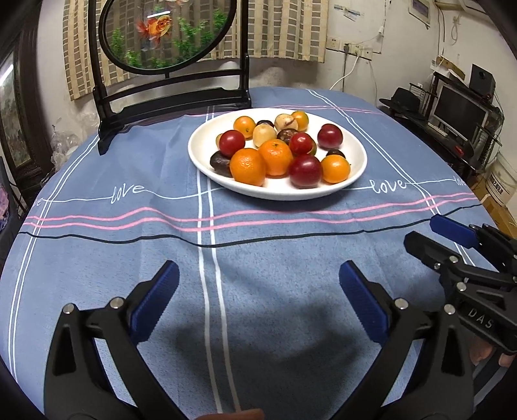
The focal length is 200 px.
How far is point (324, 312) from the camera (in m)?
0.136
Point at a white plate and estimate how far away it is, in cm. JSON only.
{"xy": [355, 155], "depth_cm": 25.8}
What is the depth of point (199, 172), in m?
0.250
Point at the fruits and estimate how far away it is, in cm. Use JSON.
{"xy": [275, 152], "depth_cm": 22.2}
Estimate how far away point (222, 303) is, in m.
0.141
